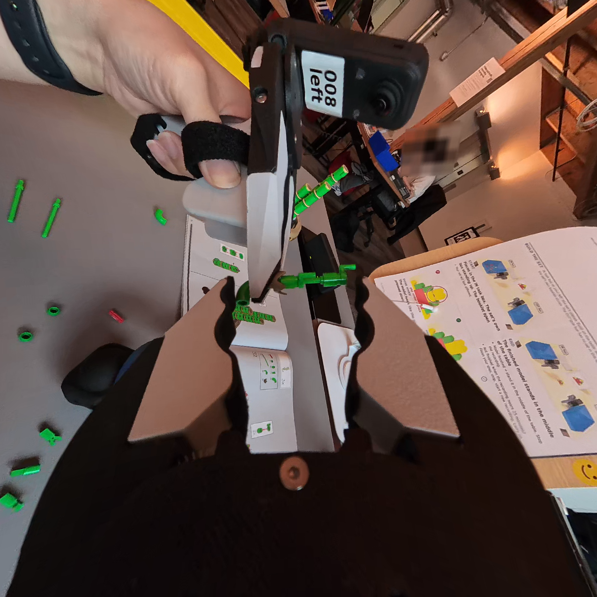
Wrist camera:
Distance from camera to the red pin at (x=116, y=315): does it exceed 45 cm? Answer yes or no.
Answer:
No.
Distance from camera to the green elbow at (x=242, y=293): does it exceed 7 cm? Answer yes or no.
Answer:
Yes.
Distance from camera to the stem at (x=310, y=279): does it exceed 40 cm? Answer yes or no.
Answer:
No.
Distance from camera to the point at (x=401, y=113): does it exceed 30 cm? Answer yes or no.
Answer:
No.
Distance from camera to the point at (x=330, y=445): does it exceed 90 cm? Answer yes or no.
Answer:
No.
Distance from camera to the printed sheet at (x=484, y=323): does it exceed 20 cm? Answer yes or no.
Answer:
Yes.
